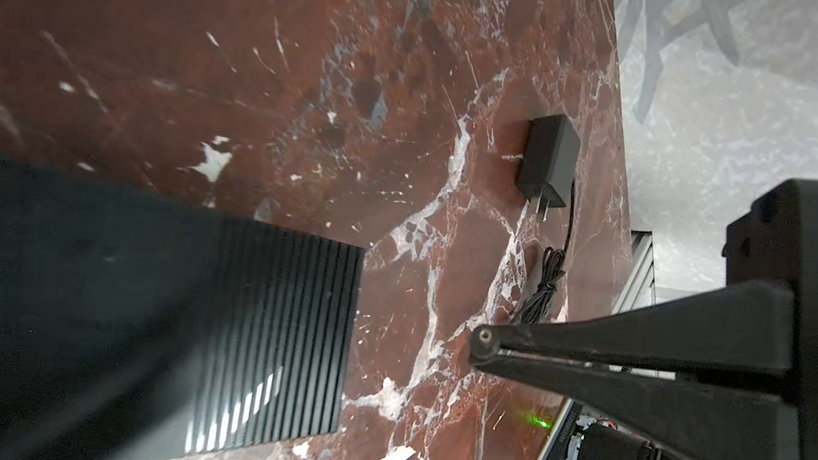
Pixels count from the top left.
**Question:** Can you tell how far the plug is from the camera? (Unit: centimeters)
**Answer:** About 26.4 centimeters

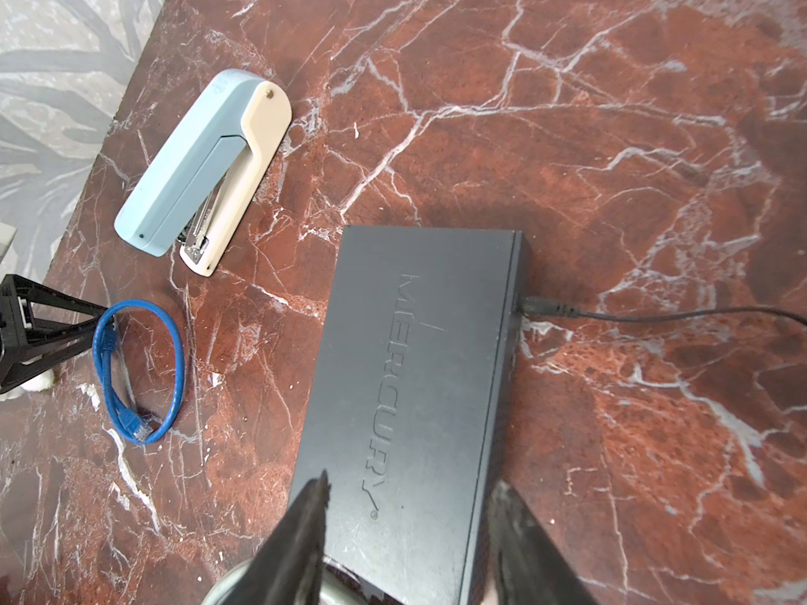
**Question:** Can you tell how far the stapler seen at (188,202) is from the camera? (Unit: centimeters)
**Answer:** About 27.0 centimeters

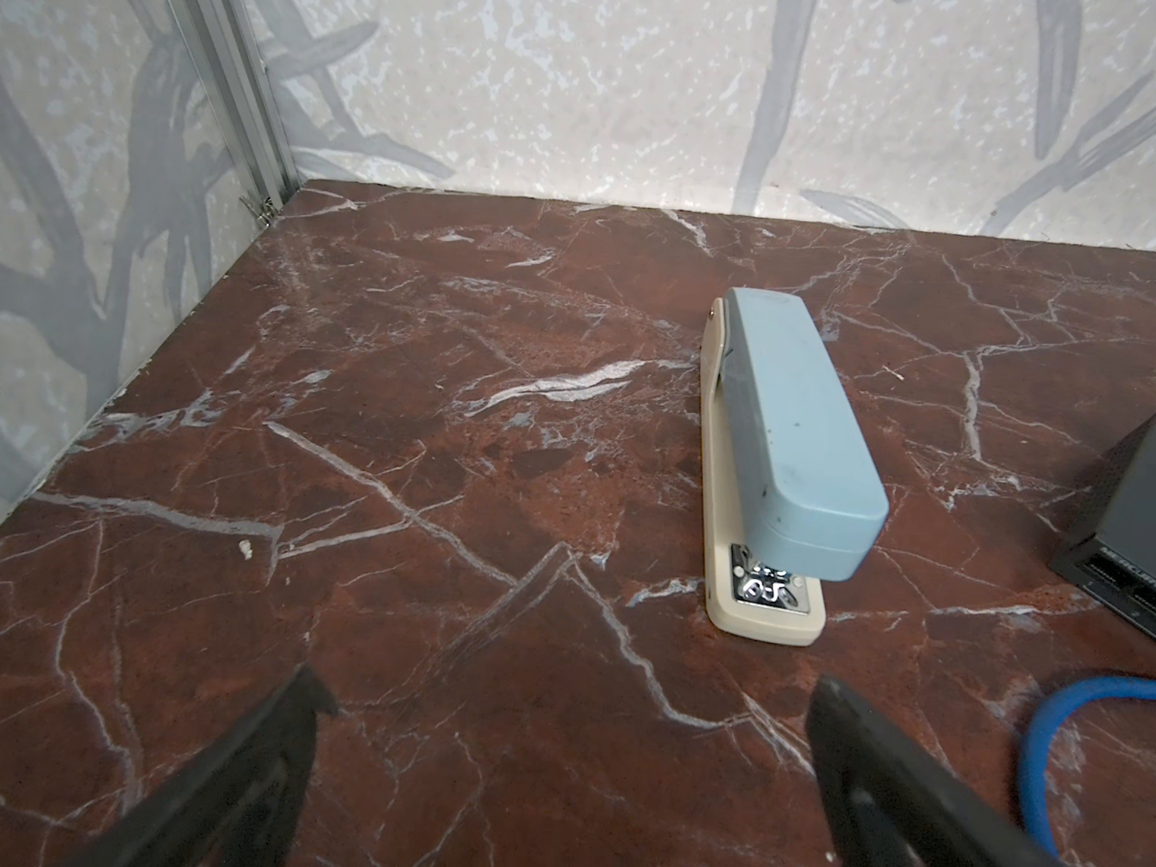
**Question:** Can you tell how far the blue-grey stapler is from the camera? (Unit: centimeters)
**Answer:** About 14.1 centimeters

